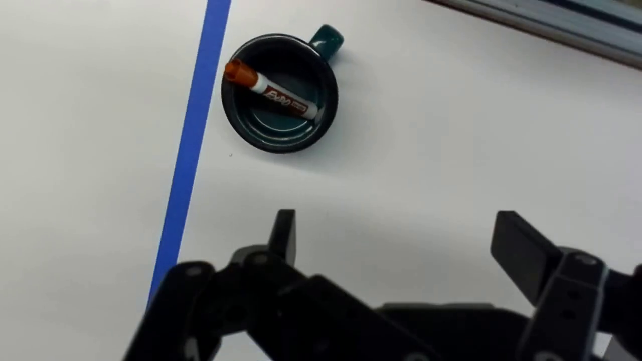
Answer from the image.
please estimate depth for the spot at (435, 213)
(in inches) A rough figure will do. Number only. 18
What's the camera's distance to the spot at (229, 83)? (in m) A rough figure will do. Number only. 0.32
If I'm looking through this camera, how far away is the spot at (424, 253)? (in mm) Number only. 463
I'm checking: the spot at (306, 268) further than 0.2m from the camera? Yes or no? yes
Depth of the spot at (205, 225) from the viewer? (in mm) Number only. 441
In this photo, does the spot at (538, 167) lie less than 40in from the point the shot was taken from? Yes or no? yes
